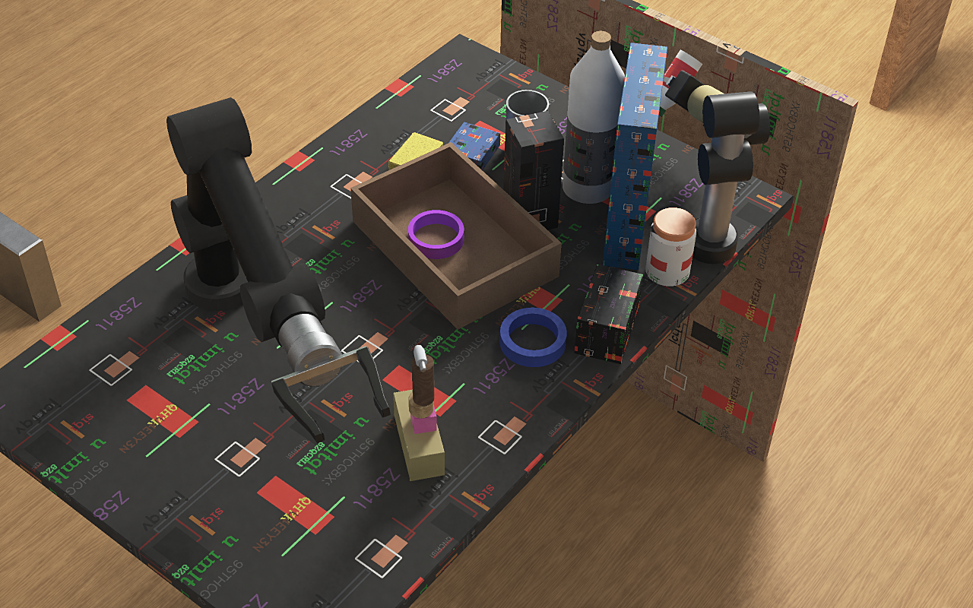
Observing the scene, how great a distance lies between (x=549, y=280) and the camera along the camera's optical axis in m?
2.30

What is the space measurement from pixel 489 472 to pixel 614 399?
4.205 feet

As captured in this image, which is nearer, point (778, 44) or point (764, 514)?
point (764, 514)

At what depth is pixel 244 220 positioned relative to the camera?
6.382ft

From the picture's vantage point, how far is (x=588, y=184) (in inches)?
94.53

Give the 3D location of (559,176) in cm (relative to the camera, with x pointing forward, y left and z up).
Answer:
(230.7, -11.8, 20.4)

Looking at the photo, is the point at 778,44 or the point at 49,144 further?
the point at 778,44

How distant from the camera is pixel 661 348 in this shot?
3.17 m

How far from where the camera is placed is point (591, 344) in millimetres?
2171

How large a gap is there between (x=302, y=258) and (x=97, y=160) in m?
1.70

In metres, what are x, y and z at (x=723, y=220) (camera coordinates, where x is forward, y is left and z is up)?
(2.287, -0.377, 0.134)

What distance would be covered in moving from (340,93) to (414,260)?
189.2cm

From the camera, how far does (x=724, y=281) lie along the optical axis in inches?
114.62

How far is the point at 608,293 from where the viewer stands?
217.8 cm

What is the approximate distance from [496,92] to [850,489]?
1.21 meters

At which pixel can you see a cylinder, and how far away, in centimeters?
(423,383), 194.7 centimeters

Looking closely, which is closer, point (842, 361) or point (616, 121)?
point (616, 121)

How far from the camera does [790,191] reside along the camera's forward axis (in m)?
2.66
